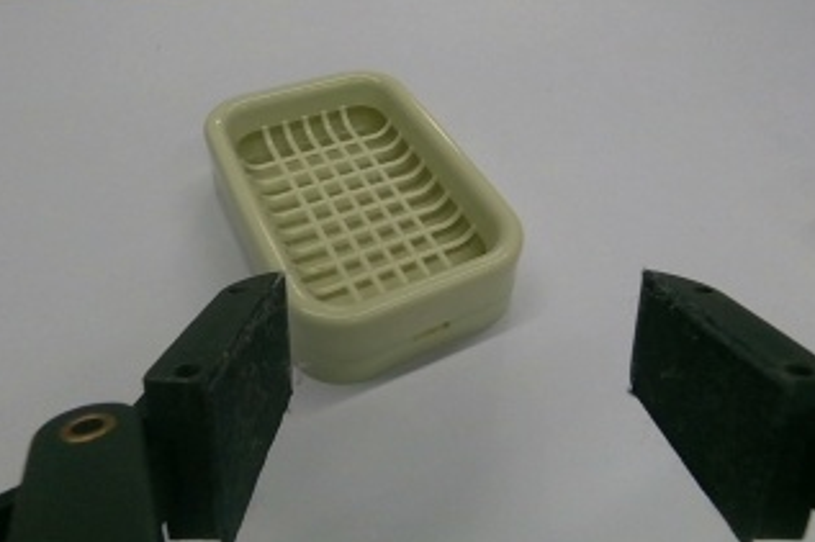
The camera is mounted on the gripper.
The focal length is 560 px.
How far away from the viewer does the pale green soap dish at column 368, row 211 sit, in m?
About 0.211 m.
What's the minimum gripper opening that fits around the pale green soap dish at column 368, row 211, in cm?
I'd estimate 8.6 cm.
